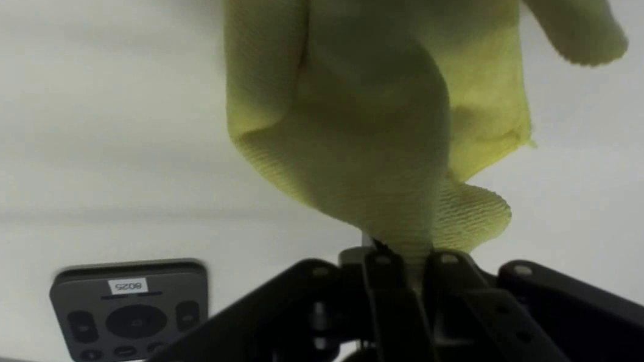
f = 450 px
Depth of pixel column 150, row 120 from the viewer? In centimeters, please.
19.7 centimetres

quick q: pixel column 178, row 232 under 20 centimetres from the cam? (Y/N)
N

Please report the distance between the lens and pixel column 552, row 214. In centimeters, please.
30.9 centimetres

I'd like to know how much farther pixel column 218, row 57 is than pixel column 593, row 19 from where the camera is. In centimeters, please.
3.5 centimetres

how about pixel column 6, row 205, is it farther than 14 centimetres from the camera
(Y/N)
Y

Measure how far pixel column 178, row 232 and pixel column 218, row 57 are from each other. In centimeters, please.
10.6 centimetres

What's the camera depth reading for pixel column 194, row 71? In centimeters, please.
18.7 centimetres

